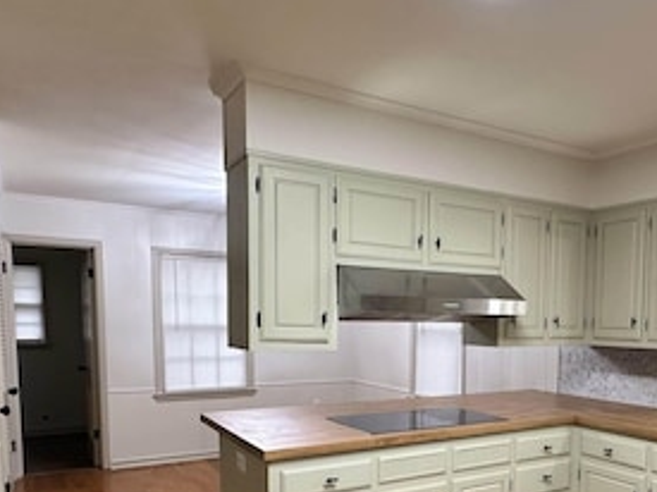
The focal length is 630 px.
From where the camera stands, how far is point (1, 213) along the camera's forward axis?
605cm

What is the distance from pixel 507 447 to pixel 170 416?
14.1ft

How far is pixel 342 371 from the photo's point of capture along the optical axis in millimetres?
7015

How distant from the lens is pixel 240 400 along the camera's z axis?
6683 millimetres

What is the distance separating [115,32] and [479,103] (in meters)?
1.53

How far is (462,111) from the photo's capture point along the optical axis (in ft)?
10.8

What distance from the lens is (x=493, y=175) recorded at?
3566mm

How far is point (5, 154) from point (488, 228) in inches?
124

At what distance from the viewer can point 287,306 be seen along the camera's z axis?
9.76 ft

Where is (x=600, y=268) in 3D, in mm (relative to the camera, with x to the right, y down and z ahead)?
(1709, 126, 3700)

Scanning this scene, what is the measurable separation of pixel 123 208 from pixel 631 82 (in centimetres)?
492

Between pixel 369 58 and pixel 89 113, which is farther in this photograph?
pixel 89 113

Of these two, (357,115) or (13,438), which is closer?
(357,115)

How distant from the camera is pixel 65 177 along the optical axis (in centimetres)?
542

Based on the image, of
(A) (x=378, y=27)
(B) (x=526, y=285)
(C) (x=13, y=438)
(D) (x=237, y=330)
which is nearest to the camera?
(A) (x=378, y=27)

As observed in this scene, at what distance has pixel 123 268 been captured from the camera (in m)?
6.44

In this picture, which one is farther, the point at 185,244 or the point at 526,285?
the point at 185,244

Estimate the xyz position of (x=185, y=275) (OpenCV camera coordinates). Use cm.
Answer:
(-131, 37, 672)

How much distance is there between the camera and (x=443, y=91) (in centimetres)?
304

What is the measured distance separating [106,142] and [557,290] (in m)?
2.83

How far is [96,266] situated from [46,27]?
3840mm

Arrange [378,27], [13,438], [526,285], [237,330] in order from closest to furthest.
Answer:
[378,27] < [237,330] < [526,285] < [13,438]

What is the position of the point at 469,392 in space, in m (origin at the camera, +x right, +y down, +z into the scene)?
(1.05, 1.08, 4.41)
